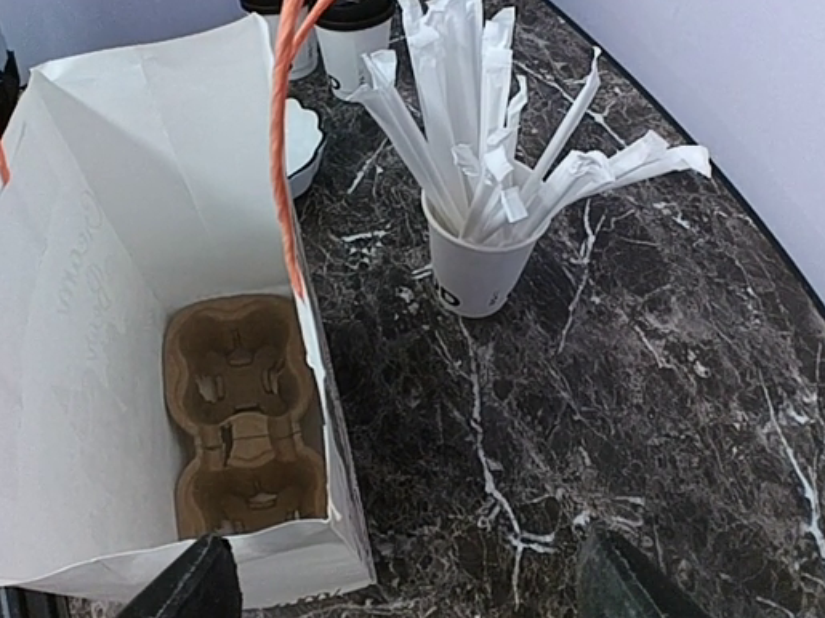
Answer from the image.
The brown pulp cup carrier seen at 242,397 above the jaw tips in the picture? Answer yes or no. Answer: yes
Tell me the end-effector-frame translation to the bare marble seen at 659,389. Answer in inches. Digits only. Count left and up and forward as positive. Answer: -7.8, -6.3, 10.4
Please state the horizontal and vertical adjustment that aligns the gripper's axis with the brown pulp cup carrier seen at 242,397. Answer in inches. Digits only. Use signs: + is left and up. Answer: 4.8, -6.0
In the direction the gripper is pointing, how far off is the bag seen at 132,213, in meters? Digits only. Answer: 0.209
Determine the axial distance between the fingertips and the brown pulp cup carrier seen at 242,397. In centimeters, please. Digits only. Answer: 25.1
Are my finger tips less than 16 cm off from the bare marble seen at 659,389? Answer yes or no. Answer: no
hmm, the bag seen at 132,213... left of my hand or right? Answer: left
